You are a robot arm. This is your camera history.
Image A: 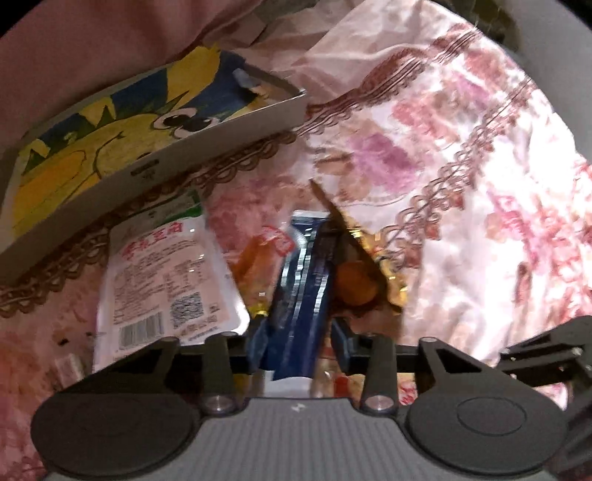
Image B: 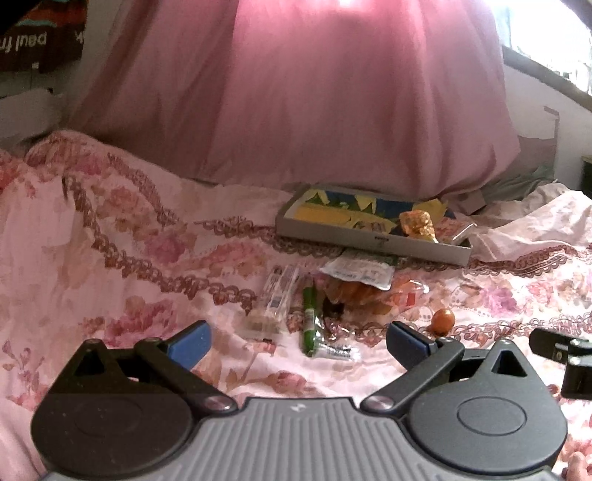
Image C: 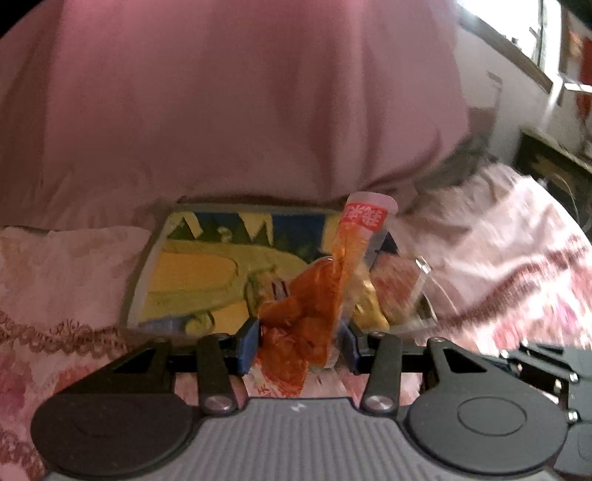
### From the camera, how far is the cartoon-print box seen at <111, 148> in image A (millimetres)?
242 mm

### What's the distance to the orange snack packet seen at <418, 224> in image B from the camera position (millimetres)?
480 mm

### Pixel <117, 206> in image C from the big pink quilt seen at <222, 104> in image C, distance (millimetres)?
271 mm

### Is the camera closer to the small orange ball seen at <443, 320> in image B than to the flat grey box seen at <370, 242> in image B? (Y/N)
Y

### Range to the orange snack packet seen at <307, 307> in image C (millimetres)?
139 mm

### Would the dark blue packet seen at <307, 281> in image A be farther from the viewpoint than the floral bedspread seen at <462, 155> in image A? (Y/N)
N

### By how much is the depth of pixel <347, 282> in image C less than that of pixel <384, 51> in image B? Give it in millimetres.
430 mm

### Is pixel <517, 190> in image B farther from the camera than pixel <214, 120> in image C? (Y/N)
Y

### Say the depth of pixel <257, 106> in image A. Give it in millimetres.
286 mm

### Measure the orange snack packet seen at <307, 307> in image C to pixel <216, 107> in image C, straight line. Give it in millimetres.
459 mm

